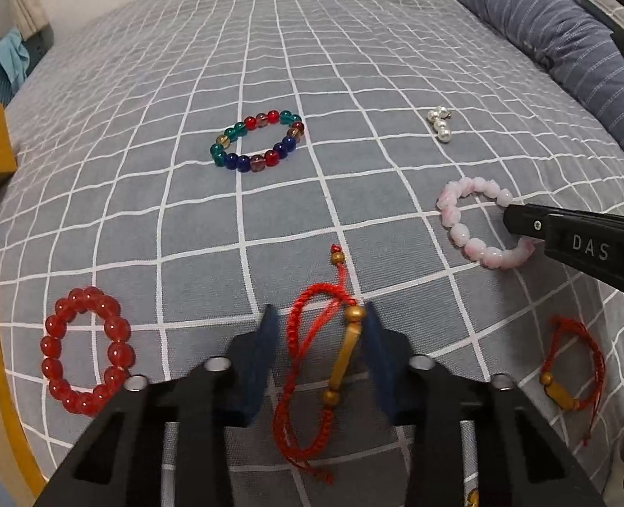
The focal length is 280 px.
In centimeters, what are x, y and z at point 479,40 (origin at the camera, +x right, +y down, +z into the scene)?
(37.0, -47.2, 39.2)

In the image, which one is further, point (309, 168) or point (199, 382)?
point (309, 168)

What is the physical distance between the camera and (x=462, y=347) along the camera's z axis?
113 mm

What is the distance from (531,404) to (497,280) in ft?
0.297

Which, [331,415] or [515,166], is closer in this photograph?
[331,415]

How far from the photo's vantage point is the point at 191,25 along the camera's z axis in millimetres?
376

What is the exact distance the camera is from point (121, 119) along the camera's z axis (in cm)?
20.7

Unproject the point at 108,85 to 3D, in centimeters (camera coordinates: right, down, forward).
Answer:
(-30.5, -24.6, 26.9)

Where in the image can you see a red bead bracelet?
[86,352]

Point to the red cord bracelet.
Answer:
(316, 356)

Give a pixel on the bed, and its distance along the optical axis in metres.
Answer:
(276, 63), 0.253 metres

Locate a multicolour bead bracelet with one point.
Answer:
(258, 140)

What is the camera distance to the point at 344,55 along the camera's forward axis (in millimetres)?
272

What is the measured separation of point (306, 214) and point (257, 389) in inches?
3.71

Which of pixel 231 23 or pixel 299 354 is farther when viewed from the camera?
pixel 231 23

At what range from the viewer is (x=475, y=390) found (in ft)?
0.213

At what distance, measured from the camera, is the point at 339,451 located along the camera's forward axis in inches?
3.78

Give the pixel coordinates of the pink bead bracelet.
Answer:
(479, 226)

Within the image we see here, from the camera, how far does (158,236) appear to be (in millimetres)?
141

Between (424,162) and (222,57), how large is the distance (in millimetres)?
280

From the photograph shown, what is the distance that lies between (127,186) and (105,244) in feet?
0.154

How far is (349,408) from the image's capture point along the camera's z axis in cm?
10.4
